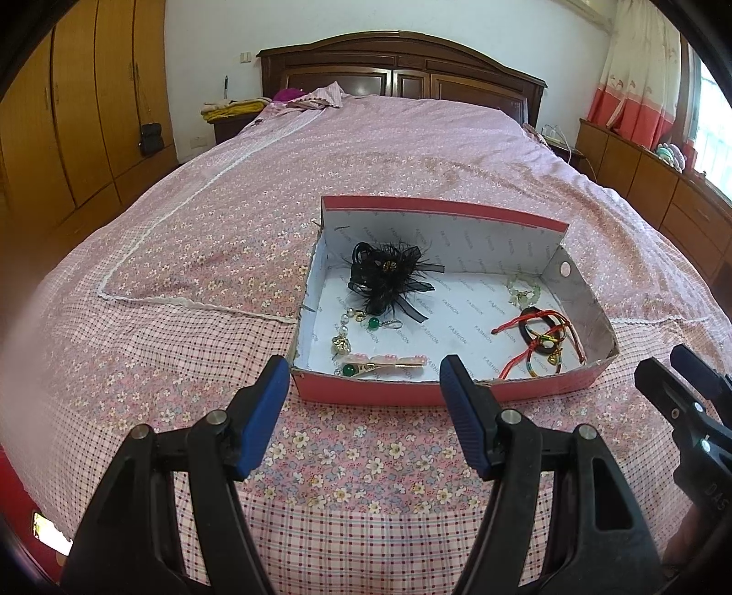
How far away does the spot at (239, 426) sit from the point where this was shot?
Approx. 6.8 centimeters.

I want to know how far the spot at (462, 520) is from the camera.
Approx. 13.0 centimeters.

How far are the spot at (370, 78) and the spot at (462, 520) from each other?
Approx. 203.1 centimeters.

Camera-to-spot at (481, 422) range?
Approx. 7.0 centimeters.

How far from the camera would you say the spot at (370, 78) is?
Approx. 145.0 centimeters.

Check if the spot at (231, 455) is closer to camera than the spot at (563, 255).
Yes.

